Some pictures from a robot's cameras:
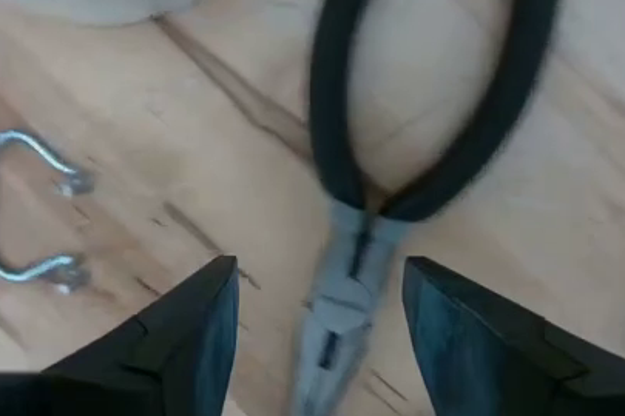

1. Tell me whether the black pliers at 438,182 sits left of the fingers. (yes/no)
no
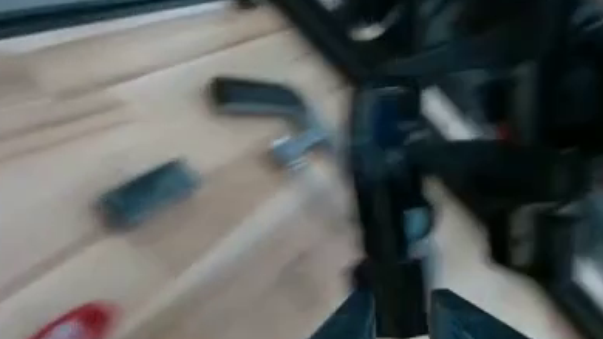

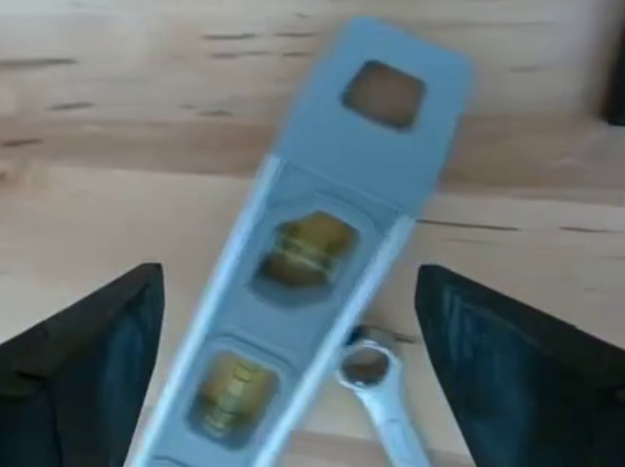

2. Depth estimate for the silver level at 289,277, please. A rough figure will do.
13cm
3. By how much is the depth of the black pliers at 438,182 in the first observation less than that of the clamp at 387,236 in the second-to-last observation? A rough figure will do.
2cm
